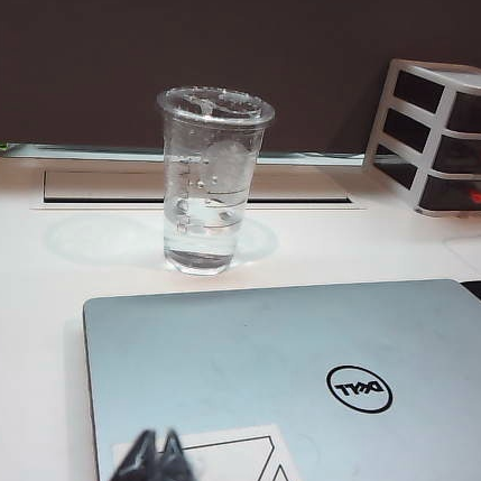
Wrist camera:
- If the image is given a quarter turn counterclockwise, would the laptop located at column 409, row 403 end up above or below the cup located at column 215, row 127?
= above
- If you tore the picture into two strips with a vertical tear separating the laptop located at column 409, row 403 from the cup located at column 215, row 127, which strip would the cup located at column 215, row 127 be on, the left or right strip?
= left
